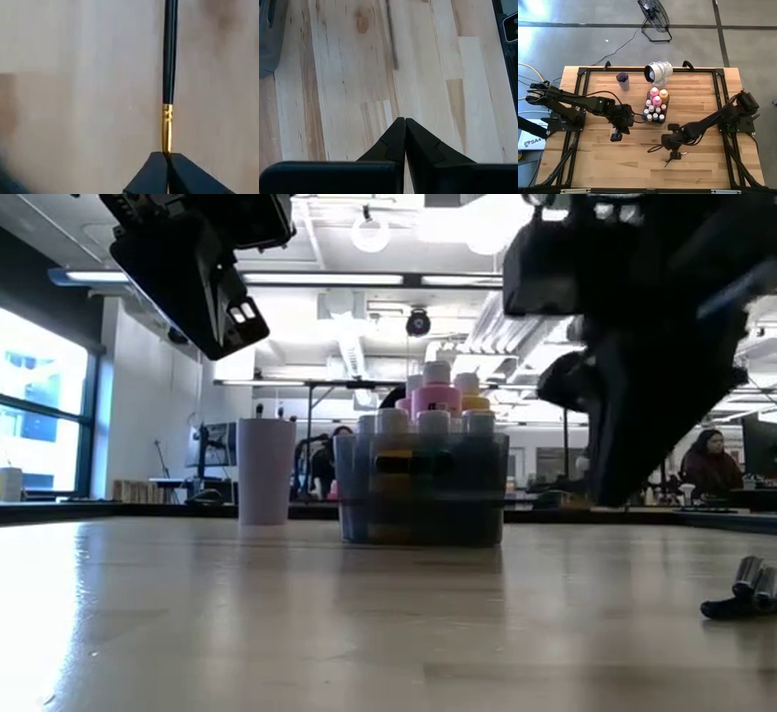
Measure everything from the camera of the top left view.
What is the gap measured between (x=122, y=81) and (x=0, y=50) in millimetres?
62

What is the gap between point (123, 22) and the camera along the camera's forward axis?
0.14 m

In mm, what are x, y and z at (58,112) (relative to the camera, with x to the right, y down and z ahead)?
(-34, 7, 144)

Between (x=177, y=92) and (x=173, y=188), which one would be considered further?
(x=177, y=92)

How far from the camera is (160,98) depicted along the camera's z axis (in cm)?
13.9

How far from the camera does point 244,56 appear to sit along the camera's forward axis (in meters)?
0.14

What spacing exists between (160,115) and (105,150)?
0.102ft

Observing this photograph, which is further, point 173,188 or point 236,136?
point 236,136

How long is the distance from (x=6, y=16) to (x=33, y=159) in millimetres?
72

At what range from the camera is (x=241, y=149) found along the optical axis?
0.439 feet

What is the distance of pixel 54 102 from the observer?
14.5 centimetres

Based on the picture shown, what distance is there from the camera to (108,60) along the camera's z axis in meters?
0.14

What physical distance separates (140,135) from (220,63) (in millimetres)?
50

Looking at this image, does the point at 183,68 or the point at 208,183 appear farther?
the point at 183,68

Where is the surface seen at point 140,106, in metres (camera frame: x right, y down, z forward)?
(0.005, 0.005, 0.140)

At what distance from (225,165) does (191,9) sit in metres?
0.07

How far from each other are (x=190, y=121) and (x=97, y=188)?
0.178ft

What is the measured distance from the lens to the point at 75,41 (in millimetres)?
146

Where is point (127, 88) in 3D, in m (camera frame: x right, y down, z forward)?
(-0.001, -0.004, 0.142)

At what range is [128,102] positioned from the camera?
141 mm

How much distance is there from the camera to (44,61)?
5.78 inches
